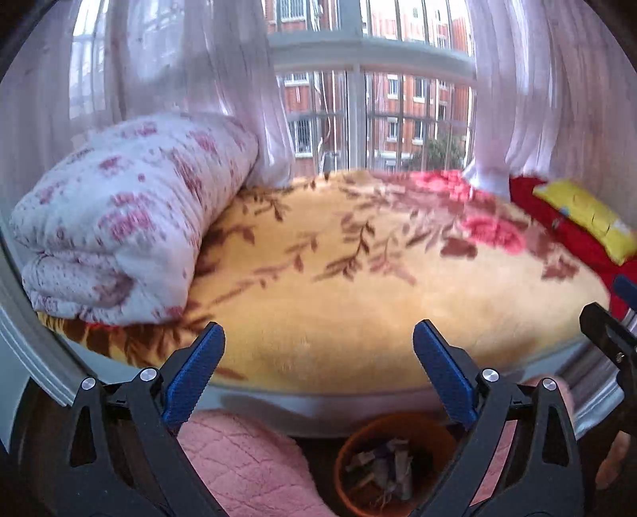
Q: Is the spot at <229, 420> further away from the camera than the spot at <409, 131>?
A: No.
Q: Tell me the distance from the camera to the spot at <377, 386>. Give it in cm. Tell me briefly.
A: About 26.1cm.
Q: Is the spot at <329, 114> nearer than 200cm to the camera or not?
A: Yes.
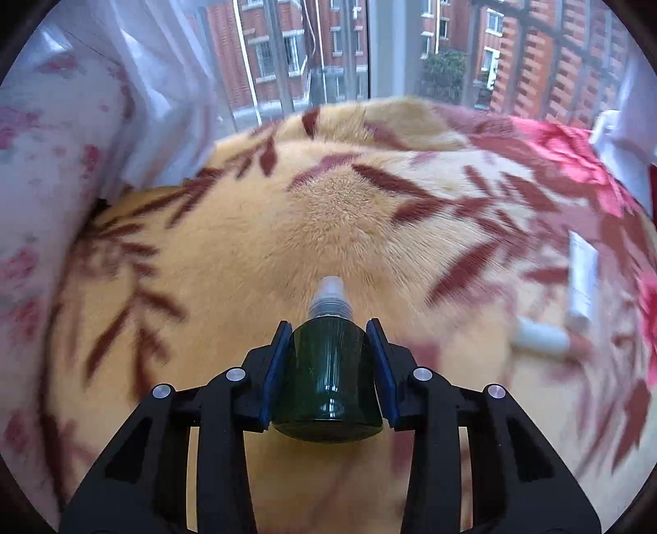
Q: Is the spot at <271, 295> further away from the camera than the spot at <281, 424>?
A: Yes.
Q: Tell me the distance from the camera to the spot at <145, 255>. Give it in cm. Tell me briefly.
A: About 17.2cm.
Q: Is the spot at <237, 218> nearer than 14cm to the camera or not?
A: No.
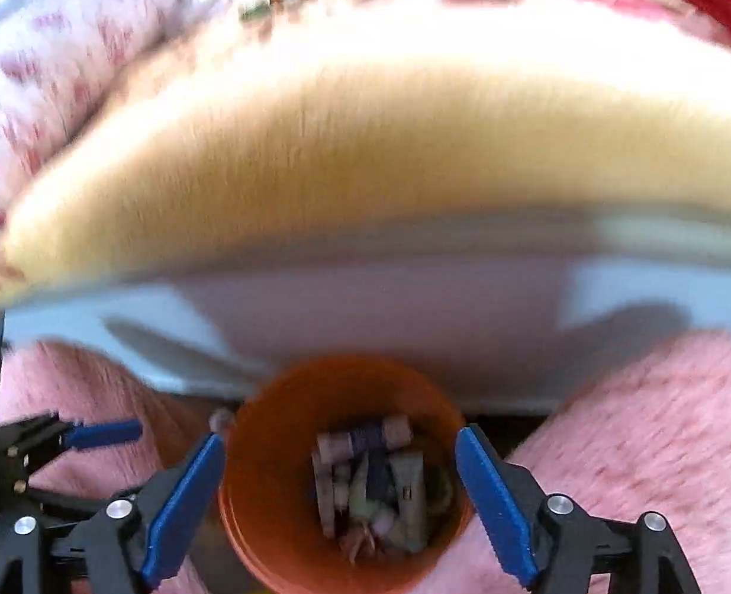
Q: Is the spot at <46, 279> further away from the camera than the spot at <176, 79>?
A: No.
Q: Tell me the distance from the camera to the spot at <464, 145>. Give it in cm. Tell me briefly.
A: About 11.2cm.
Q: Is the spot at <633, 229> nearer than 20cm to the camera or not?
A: Yes.
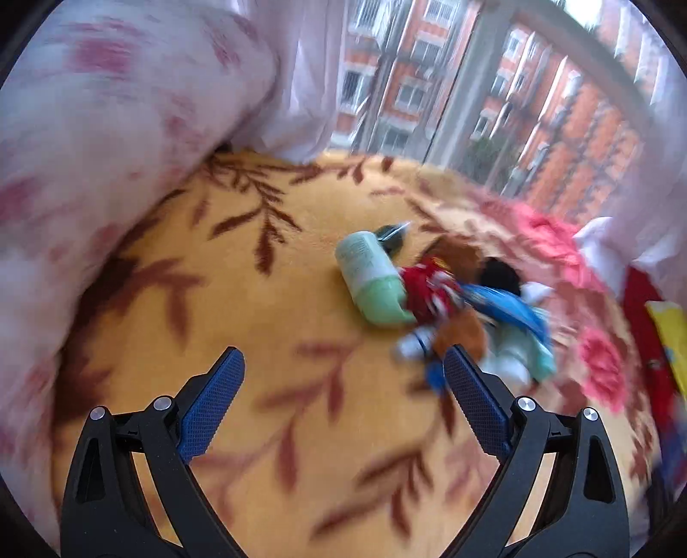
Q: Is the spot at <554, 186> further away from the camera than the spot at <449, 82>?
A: Yes.
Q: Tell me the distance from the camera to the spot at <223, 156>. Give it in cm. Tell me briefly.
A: About 33.2cm.
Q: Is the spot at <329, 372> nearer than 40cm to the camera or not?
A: Yes.
